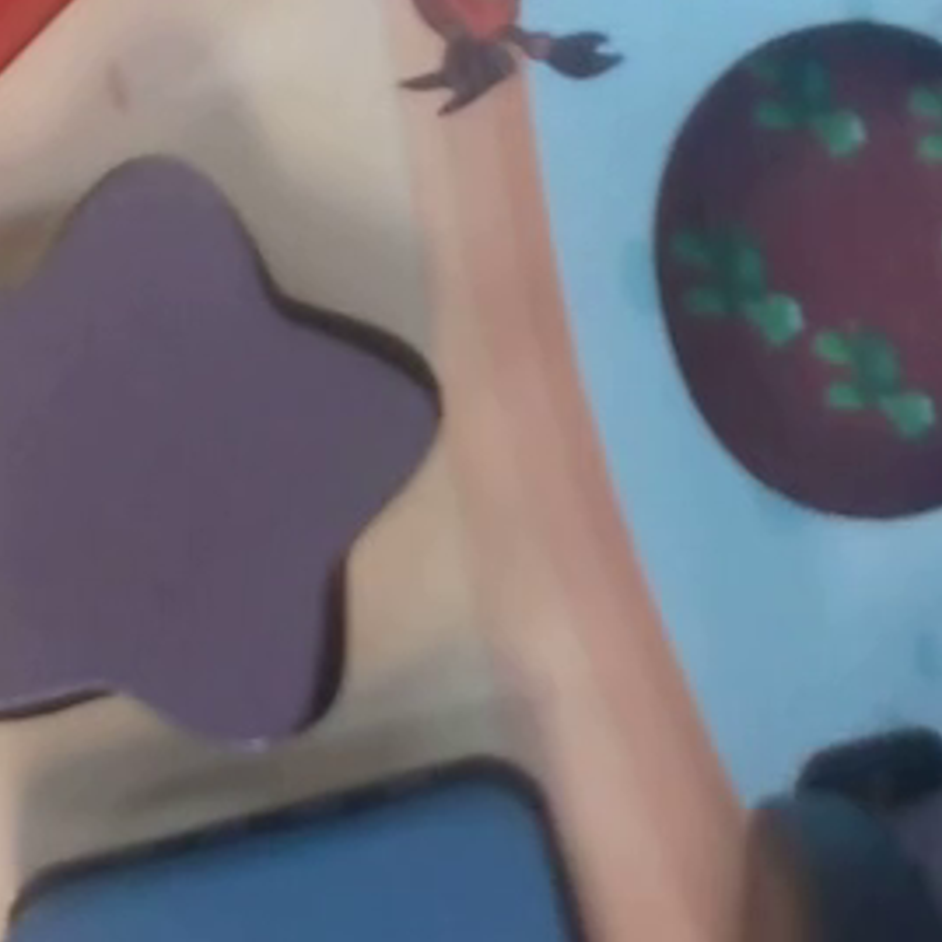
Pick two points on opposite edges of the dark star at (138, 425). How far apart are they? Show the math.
Physical size ≈ 3.1 cm
Endpoints: (112, 691), (166, 158)
Size in the image = sqrt((166 - 112)^2 + (691 - 158)^2) = 536 px
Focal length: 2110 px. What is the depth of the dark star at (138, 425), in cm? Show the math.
Depth = focal length * physical size / size in the image = 2110 * 3.1 / 536 = 12.2 cm
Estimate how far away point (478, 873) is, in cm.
12.5
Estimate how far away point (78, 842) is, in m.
0.131
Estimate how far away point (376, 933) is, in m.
0.125
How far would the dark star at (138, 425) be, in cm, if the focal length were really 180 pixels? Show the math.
Depth = focal length * physical size / size in the image = 180 * 3.1 / 536 = 1.0 cm
